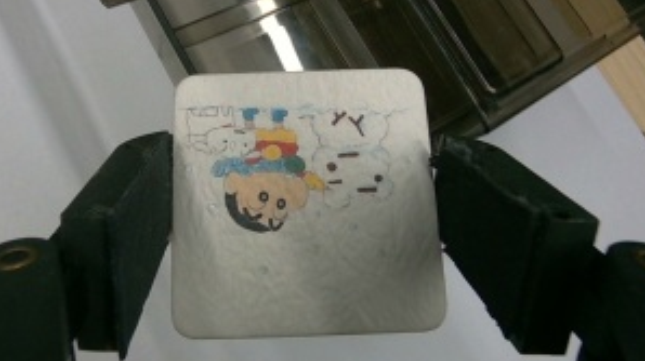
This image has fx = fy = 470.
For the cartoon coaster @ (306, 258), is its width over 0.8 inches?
yes

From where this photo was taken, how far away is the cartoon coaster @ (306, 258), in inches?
around 3.5 inches

